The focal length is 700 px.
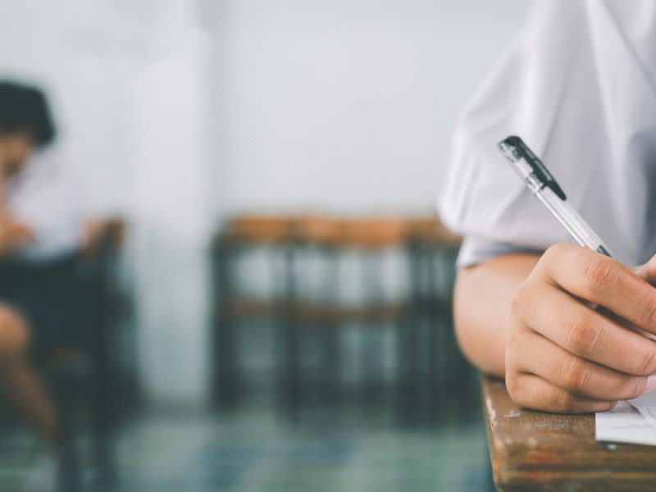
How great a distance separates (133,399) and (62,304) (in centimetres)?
159

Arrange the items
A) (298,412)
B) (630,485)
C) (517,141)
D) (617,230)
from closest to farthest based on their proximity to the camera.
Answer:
(630,485)
(517,141)
(617,230)
(298,412)

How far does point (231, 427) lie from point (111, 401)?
1.86 feet

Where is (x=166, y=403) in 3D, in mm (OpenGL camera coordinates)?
(-825, -809, -3598)

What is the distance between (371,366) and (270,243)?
37.9 inches

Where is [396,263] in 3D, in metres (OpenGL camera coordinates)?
(0.39, -0.10, -3.96)

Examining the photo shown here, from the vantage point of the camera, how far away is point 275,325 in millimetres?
3910

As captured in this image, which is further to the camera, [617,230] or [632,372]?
[617,230]

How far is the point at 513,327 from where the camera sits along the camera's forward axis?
0.45 meters

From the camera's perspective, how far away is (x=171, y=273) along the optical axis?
3631 millimetres

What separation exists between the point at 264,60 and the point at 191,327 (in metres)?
1.57

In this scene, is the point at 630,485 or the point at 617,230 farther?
the point at 617,230

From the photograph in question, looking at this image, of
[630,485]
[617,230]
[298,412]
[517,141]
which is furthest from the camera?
[298,412]

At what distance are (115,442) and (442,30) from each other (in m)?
2.75

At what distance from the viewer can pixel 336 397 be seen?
3.64m

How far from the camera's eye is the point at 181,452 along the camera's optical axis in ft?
9.39

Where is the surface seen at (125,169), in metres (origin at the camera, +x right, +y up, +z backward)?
(-1.10, 0.42, -3.81)

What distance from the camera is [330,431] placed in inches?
123

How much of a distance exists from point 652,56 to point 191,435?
2.82 m

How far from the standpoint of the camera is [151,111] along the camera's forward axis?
3.61m

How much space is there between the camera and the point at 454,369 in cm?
347

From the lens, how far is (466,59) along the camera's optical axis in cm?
397

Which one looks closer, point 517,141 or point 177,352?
point 517,141
